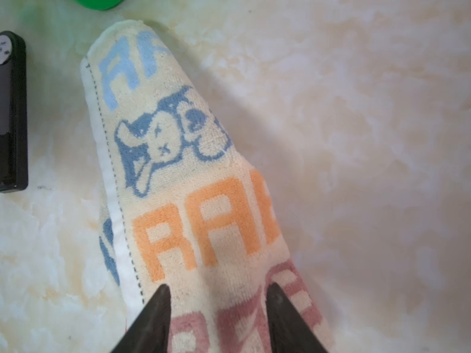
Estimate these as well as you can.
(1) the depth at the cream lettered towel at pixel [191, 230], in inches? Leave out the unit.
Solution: 4.7
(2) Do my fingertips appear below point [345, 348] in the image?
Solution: no
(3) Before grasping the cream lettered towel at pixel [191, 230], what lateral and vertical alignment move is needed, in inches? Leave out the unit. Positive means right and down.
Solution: (-0.5, -0.3)
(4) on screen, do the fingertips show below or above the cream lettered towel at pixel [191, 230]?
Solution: below
